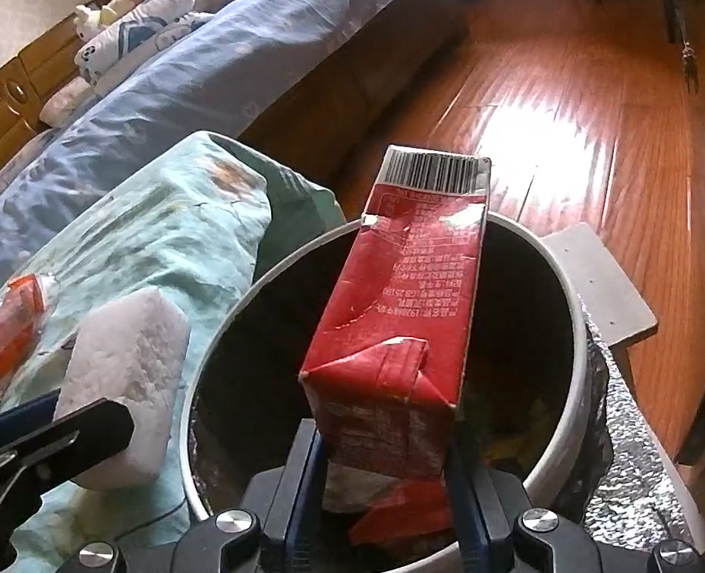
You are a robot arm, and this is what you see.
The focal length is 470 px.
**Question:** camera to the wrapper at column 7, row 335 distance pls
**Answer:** 29.9 centimetres

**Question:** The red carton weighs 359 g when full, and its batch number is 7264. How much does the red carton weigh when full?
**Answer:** 359 g

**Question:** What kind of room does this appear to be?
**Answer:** A bedroom

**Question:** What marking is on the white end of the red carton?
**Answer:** It has a barcode made of black vertical stripes.

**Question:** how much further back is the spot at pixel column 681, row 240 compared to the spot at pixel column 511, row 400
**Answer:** 36.8 centimetres

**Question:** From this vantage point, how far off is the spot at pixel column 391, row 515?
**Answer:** 21.9 centimetres

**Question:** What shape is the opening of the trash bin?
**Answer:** The bin's opening is round.

